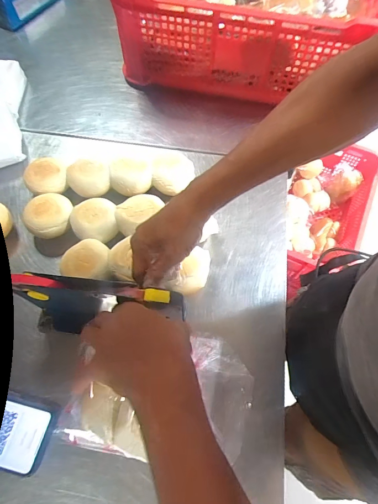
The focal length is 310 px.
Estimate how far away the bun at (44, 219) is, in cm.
51.5
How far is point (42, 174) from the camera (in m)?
0.53
